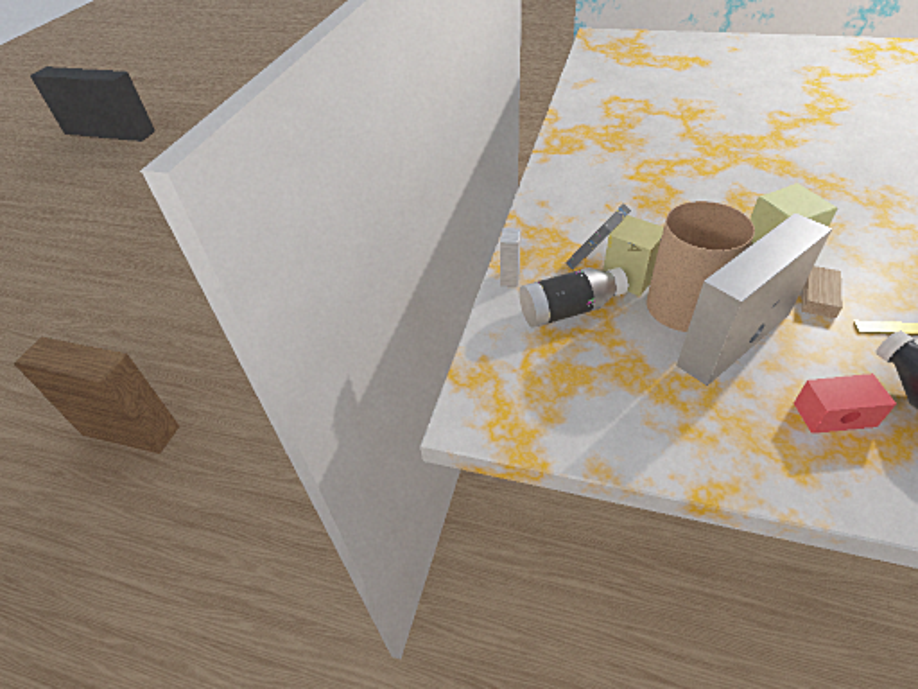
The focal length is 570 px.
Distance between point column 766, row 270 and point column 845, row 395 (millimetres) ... 131 mm
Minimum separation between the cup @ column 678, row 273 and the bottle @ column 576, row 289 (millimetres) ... 24 mm
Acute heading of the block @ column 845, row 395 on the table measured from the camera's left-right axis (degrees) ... 4 degrees
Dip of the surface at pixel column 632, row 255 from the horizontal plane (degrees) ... 89 degrees
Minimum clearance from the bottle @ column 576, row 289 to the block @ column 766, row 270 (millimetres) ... 94 mm
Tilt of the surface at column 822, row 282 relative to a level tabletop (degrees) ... 0 degrees
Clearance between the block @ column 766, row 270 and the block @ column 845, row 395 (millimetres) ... 65 mm
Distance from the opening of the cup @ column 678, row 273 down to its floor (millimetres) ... 108 mm
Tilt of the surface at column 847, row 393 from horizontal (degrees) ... 0 degrees
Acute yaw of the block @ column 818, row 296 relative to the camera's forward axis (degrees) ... 26 degrees
